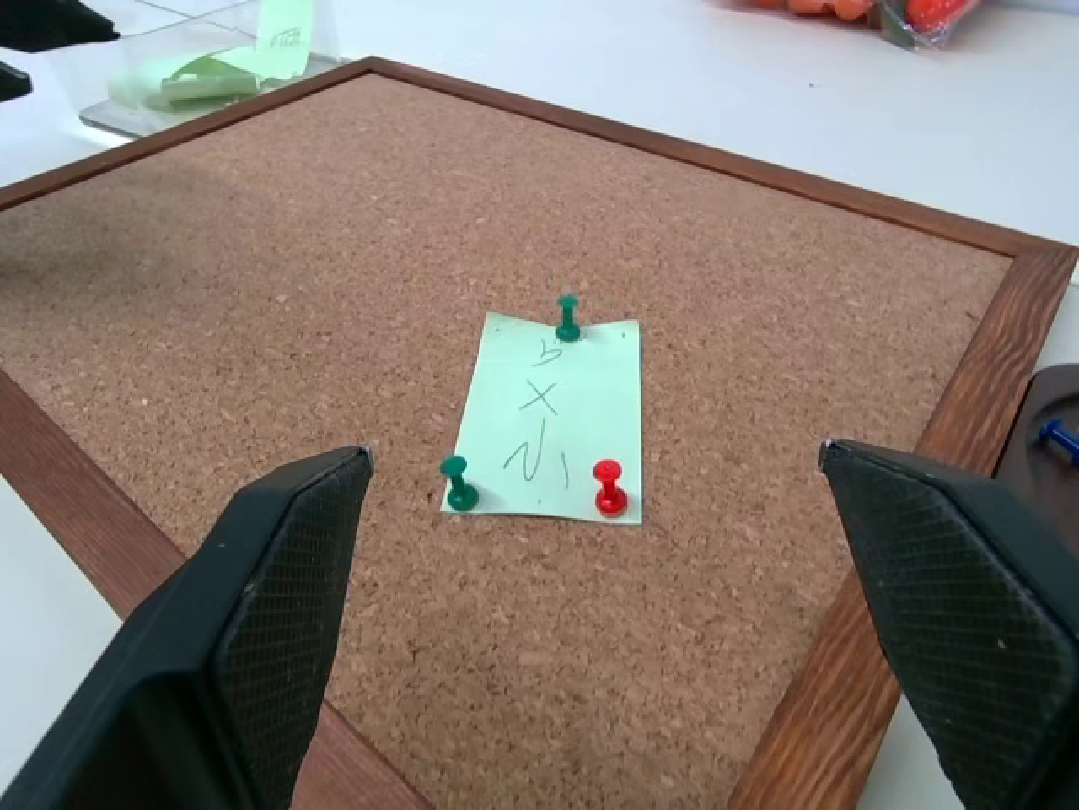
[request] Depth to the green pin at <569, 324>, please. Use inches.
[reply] 8.2
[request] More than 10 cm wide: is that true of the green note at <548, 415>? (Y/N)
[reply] N
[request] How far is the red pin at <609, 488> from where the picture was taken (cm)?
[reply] 16.3
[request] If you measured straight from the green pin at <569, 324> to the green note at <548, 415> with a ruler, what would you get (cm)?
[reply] 3.7
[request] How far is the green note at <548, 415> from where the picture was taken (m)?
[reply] 0.186
